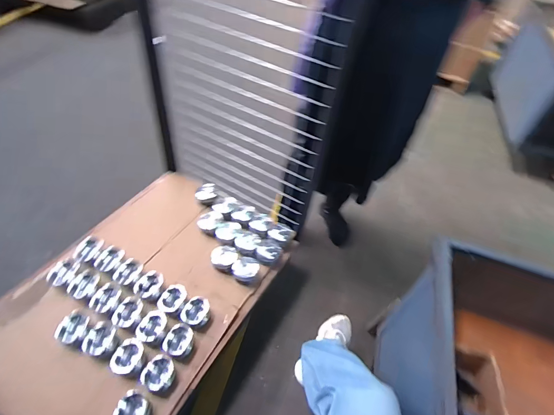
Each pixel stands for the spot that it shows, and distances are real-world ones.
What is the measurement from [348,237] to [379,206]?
0.205 metres

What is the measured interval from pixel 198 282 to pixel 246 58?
76.6 cm

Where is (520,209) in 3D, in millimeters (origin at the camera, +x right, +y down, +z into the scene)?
(1264, 12, 1731)

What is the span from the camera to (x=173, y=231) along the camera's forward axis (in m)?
1.290

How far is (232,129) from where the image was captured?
126.8cm

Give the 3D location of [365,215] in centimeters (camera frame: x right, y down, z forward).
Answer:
(40.7, 3.5, 153.0)

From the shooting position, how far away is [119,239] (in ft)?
3.920

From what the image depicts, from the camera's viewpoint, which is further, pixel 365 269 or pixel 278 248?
pixel 365 269

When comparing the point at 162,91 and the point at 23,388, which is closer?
the point at 23,388

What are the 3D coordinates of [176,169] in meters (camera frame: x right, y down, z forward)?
(-0.462, -0.175, 1.525)

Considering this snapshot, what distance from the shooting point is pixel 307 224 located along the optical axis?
1560 mm

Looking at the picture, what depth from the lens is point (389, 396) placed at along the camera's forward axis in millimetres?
600

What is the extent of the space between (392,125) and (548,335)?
0.716 metres

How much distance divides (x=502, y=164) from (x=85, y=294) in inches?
89.56

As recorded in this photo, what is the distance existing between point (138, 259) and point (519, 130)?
2.290 metres

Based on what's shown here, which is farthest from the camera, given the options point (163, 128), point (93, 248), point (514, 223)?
point (514, 223)

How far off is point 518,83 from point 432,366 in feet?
7.134

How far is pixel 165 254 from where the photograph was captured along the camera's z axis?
1.221m

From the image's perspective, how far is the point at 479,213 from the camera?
1.709 m

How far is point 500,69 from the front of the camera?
2.268 metres

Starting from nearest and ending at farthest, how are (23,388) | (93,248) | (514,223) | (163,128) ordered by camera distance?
(23,388), (93,248), (163,128), (514,223)

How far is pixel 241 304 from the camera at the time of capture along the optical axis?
112.4 centimetres

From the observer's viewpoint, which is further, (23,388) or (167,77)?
(167,77)
